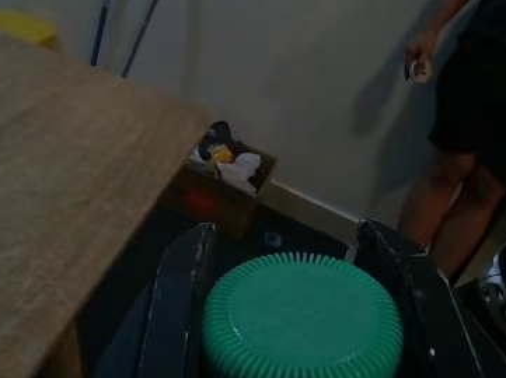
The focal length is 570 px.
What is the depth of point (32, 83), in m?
0.553
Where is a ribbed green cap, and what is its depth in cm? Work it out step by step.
Pixel: (300, 328)
Edge pixels: (206, 358), (398, 358)
Apparent span = 398 - 206 = 192 px
True span ≈ 2.5 cm
Depth = focal length × true span / apparent span = 570 × 2.5 / 192 = 7.4 cm
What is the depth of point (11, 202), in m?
0.391
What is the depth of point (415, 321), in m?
0.078
